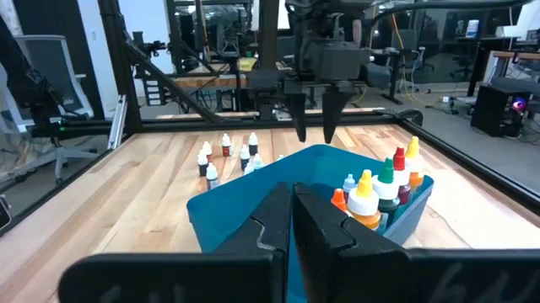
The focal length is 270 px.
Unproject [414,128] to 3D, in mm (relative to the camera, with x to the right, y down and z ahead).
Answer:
(369, -59, 693)

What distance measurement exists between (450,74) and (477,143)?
5.402 ft

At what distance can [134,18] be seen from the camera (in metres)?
3.33

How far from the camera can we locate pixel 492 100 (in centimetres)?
310.7

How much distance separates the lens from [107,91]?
322.5cm

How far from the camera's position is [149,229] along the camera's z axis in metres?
0.37

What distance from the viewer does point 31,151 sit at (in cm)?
262.2

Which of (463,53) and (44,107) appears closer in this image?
(44,107)

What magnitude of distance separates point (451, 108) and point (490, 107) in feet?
2.84

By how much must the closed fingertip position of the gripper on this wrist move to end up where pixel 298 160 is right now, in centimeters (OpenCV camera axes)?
(3.4, -0.5, 31.4)

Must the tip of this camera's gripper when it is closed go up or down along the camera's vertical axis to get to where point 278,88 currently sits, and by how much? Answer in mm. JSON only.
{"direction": "up", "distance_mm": 98}

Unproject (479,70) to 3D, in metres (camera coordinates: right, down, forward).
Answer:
(2.949, -1.145, 3.820)

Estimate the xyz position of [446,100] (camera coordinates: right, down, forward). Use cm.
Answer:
(266.9, -78.1, 409.1)

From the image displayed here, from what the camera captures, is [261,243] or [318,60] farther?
[318,60]

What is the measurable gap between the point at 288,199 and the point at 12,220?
1.601 feet

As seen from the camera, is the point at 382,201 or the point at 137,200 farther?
the point at 137,200

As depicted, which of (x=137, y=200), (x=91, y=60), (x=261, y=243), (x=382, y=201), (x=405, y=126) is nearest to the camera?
(x=261, y=243)

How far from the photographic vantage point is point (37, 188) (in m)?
2.32

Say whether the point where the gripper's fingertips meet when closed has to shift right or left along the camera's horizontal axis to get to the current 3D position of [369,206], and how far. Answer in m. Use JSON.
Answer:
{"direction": "right", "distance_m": 0.079}

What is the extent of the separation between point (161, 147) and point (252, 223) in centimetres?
65.0

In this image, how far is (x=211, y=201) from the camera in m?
0.33

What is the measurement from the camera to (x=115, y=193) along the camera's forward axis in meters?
0.47

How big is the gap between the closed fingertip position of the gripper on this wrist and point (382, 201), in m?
0.19

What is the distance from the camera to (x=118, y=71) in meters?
0.70

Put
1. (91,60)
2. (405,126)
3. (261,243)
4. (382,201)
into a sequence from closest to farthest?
(261,243) < (382,201) < (405,126) < (91,60)

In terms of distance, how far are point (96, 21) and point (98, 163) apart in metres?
3.24

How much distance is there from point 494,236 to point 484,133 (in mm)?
3664
